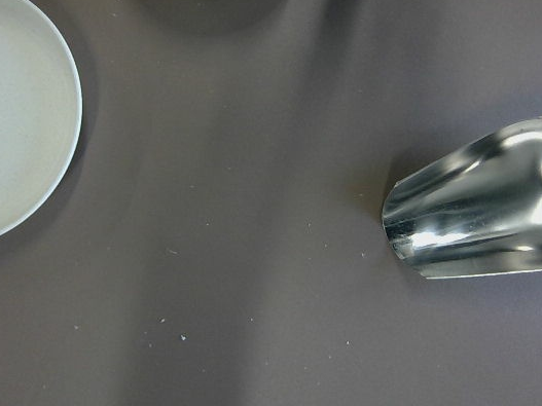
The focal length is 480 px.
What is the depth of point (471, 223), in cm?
33.2
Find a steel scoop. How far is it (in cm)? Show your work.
Location: (485, 200)
Edge pixels: (479, 138), (491, 275)
Size in the image = √((491 - 479)² + (275 - 138)²) = 138 px
True size ≈ 9.7 cm
Depth = focal length × true size / size in the image = 480 × 9.7 / 138 = 33.7 cm
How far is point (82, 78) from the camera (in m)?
0.368
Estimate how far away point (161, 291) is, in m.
0.351
